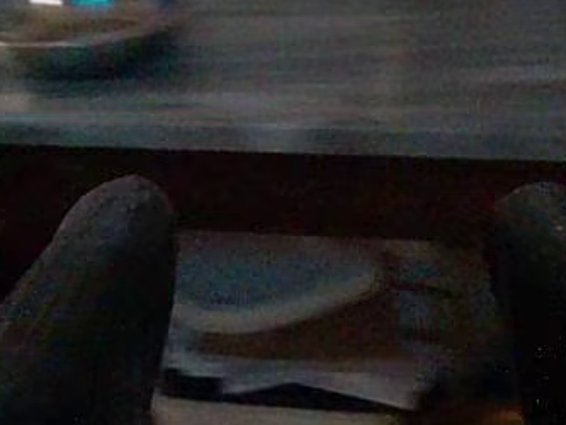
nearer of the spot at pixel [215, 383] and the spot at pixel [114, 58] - The spot at pixel [114, 58].
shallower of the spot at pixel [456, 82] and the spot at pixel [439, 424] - The spot at pixel [456, 82].
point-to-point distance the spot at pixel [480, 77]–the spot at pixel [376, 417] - 51.0 centimetres.
